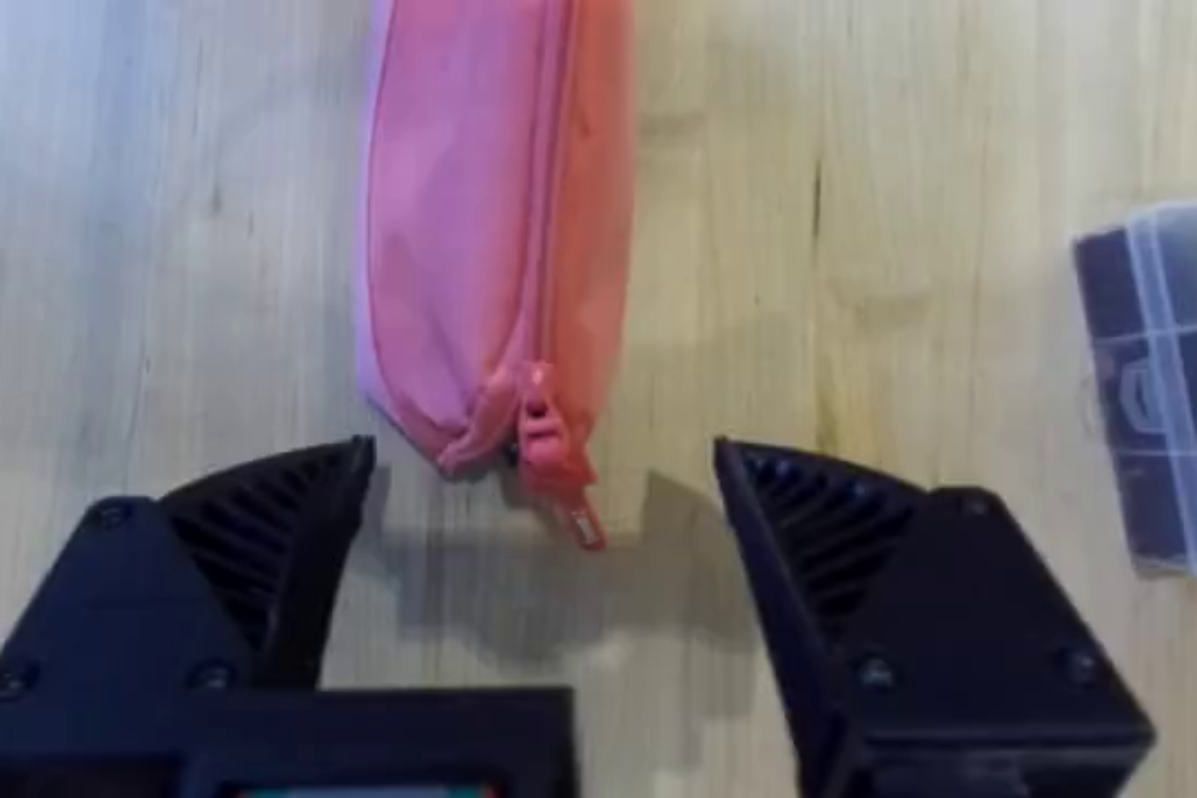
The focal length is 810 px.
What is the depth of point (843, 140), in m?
0.30
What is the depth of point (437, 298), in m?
0.21
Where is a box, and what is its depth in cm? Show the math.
Location: (1171, 380)
Opposite edges: (1154, 207), (1154, 570)
Span in the image = 570 - 207 = 363 px
Real span: about 13.5 cm
Depth = focal length * real span / span in the image = 810 * 13.5 / 363 = 30.1 cm
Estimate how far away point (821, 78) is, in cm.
30.5
